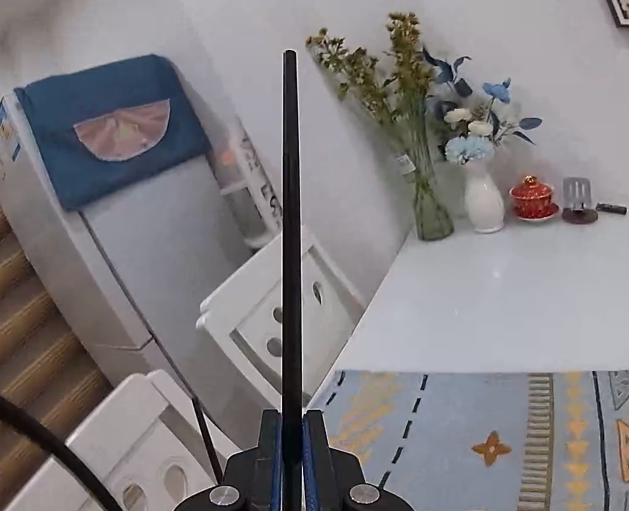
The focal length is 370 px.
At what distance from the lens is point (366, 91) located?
0.803 meters

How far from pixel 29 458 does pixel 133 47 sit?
1.611 metres

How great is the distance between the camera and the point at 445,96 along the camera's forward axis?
77.2 centimetres

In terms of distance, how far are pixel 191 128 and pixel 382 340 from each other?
901 millimetres

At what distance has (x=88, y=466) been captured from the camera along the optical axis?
0.312 metres

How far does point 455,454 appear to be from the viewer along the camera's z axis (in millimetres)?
328

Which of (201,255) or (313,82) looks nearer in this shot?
(313,82)

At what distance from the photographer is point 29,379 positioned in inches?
42.20

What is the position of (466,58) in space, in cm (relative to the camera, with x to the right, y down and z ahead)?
(32.9, -44.0, 67.4)

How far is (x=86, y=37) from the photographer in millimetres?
1111

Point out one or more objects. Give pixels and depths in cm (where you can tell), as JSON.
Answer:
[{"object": "chopstick", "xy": [291, 275]}, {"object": "tabletop", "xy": [493, 429], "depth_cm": 33.7}]

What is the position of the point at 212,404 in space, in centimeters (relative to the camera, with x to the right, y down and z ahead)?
(-30.7, 44.4, 102.5)

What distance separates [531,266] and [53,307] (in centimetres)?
158.3

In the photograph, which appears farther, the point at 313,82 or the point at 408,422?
the point at 313,82

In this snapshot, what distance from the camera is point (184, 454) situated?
1.347ft

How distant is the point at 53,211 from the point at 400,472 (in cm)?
91.5

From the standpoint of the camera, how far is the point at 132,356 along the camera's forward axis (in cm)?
93.9
